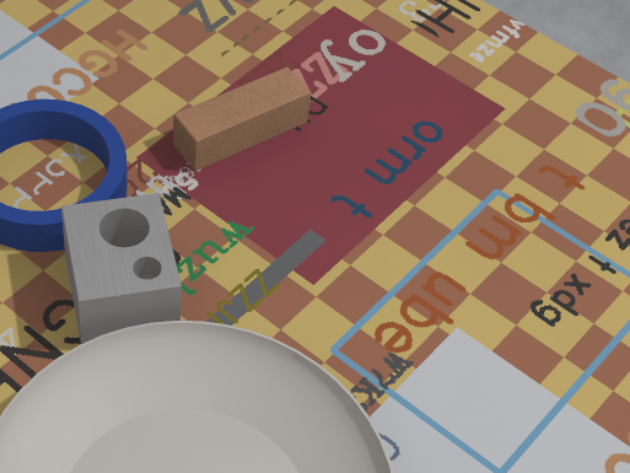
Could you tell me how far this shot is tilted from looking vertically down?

Around 39°

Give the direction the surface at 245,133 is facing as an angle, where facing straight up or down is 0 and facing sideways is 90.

Around 90°

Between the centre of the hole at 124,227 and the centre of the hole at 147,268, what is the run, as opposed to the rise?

Around 2.9 cm

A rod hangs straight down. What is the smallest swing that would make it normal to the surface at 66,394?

Around 32°

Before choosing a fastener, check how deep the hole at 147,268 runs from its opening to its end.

Around 1.5 cm

